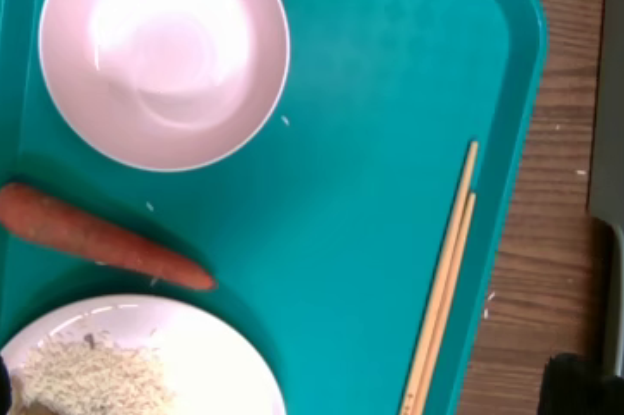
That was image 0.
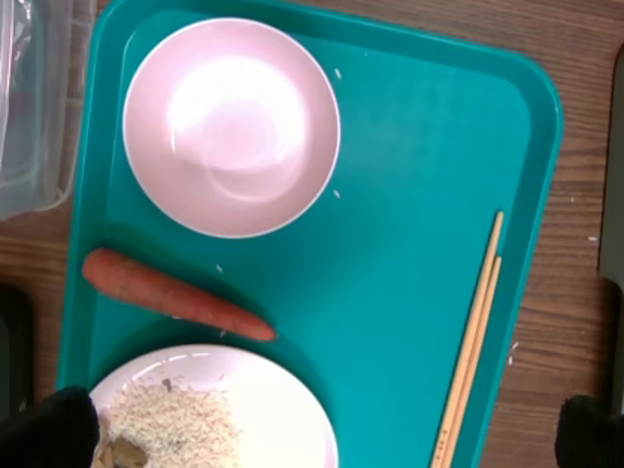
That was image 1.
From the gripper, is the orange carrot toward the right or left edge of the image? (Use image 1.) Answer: left
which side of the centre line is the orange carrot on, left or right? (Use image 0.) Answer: left
